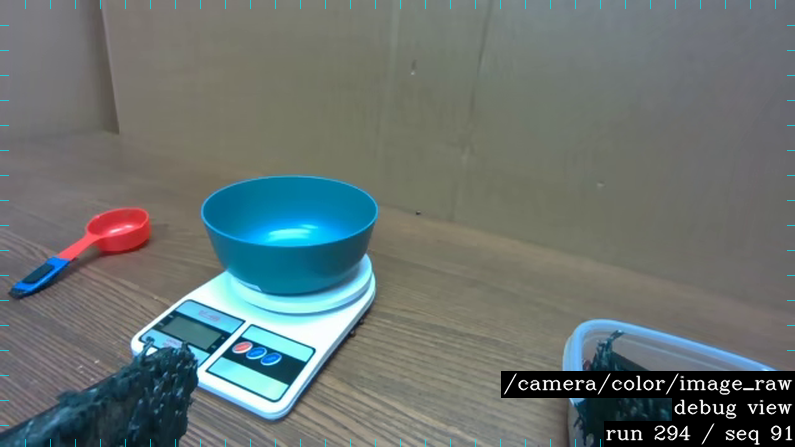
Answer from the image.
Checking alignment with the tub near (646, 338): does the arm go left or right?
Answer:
right
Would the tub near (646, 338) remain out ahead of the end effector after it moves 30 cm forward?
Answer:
No
